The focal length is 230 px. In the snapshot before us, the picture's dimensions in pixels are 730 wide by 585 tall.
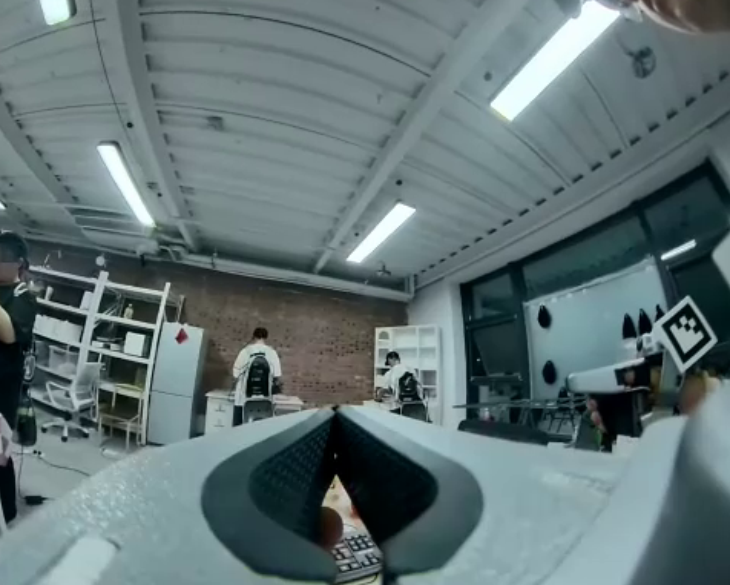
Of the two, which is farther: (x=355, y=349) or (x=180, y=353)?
(x=355, y=349)

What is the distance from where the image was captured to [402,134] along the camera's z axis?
1.474m

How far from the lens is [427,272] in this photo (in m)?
4.100

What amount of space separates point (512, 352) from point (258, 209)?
3.801m

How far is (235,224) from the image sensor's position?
108.33 inches

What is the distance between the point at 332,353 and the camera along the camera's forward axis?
12.290ft

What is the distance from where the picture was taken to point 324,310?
389.3 centimetres

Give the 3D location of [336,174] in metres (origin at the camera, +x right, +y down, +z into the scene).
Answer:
(-0.254, -1.134, 2.061)

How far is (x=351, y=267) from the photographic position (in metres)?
4.042

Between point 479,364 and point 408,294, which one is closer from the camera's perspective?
point 479,364

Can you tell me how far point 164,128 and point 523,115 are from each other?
293.9cm

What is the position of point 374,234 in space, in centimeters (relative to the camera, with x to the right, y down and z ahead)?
(10.9, -60.9, 238.1)

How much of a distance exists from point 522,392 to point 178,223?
15.951 feet

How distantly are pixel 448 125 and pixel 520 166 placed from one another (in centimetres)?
89.3

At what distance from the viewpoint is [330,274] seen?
13.624ft

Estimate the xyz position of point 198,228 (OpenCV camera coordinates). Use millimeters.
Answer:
(-2337, -929, 2725)

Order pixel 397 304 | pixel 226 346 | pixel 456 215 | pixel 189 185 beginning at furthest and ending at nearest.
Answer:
pixel 397 304 → pixel 226 346 → pixel 456 215 → pixel 189 185

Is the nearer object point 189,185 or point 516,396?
point 189,185

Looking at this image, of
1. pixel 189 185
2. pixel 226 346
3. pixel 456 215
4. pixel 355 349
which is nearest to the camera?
pixel 189 185

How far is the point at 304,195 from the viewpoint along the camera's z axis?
7.628 feet

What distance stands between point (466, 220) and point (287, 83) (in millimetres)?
2394

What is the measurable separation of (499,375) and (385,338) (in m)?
1.830

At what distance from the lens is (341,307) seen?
4.049 m
